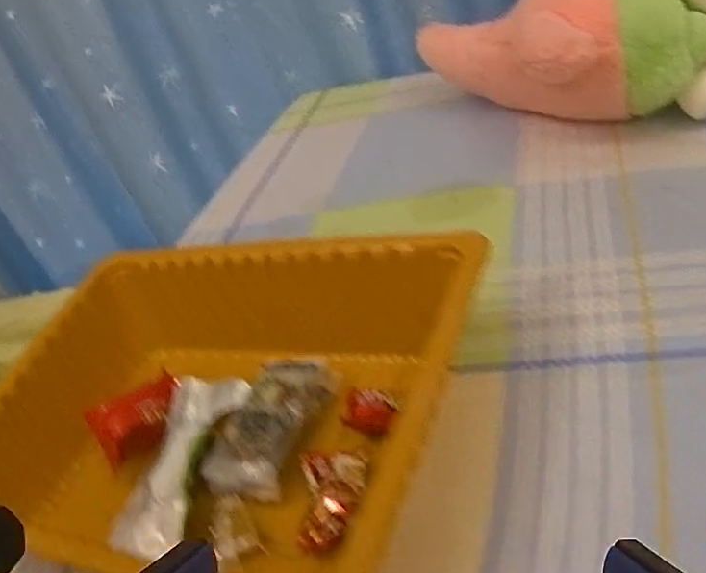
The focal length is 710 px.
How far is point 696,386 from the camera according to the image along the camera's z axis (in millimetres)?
316

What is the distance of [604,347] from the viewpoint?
35.6 centimetres

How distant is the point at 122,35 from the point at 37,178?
33.7 cm

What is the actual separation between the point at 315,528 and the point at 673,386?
0.18 meters

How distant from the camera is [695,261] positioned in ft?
1.25

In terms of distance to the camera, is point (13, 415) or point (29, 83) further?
point (29, 83)

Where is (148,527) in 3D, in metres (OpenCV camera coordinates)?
(-0.101, 0.114, 0.325)

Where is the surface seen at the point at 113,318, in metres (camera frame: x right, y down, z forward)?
(-0.161, 0.019, 0.466)

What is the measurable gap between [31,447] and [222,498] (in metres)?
0.14

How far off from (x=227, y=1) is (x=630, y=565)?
81.3 cm

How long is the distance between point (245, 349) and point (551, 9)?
1.051ft

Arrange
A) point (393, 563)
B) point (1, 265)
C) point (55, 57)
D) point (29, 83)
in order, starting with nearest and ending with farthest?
point (393, 563), point (55, 57), point (29, 83), point (1, 265)

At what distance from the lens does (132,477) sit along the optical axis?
0.39 metres

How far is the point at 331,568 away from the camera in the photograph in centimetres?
30.3

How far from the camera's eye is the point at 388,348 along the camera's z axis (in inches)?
15.71

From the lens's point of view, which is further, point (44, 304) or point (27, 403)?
point (44, 304)

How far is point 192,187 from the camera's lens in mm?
984

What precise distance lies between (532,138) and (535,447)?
0.30 metres

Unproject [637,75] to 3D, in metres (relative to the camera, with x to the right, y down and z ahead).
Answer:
(0.195, -0.153, 0.465)

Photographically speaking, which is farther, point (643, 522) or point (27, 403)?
point (27, 403)

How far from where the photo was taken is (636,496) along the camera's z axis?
28.2 centimetres

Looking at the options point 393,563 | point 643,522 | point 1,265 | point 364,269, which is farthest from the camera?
point 1,265

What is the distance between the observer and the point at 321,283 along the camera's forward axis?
400mm
